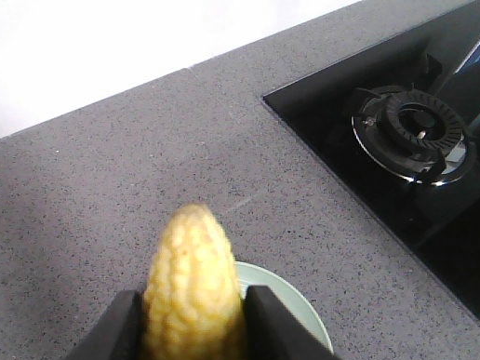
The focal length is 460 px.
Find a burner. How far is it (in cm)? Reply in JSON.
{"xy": [408, 130], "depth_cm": 63.3}
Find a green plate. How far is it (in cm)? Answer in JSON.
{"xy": [251, 274], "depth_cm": 49.3}
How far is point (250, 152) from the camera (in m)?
0.617
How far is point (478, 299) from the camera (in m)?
0.536
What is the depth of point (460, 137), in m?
0.635
